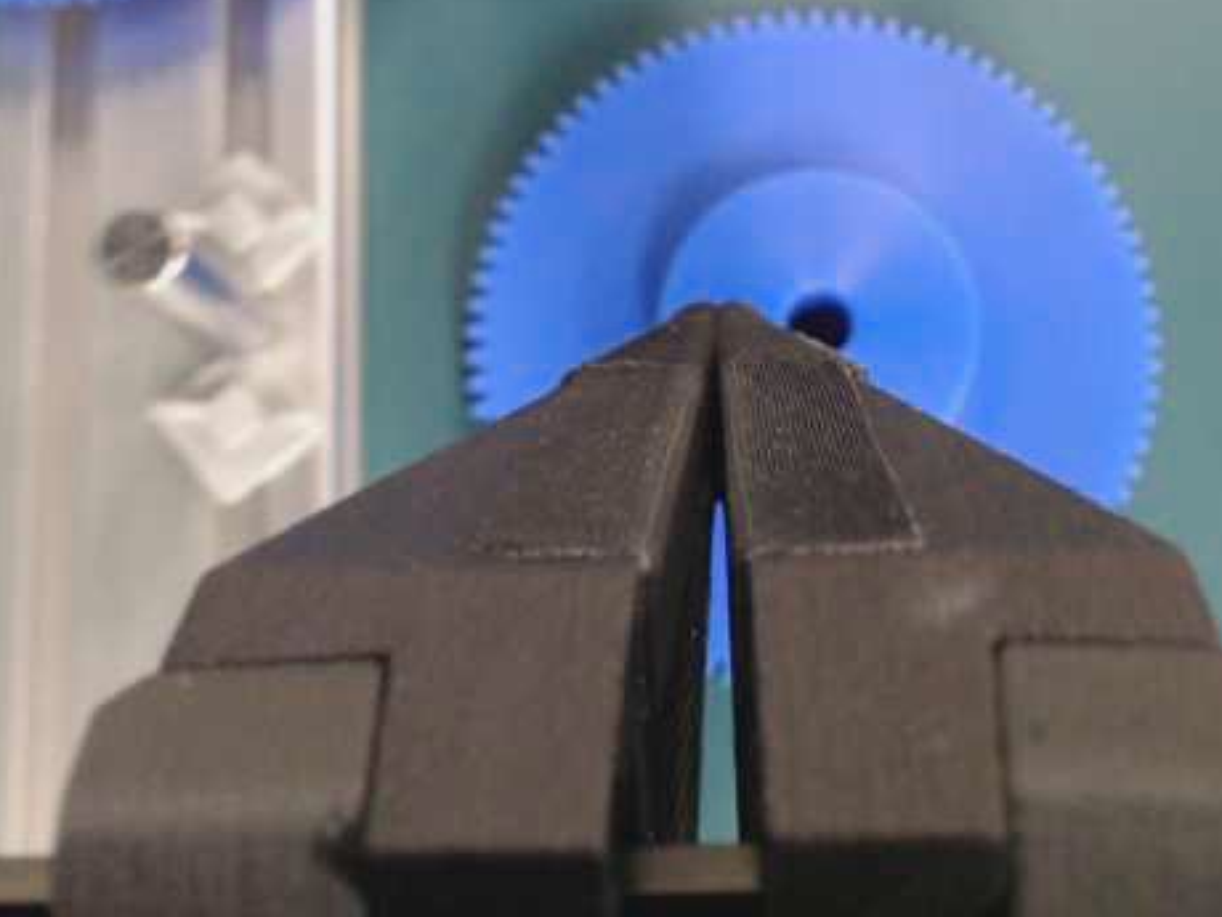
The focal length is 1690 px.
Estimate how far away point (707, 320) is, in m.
0.156
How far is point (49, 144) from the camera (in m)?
0.307
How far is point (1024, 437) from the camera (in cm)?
31.4
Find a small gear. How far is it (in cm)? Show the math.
Location: (862, 147)
Edges: (505, 194), (1152, 284)
Span in pixels = √((1152 - 505)² + (284 - 194)²) = 653 px
True span ≈ 12.5 cm
Depth = focal length · true span / span in pixels = 1690 · 12.5 / 653 = 32.4 cm
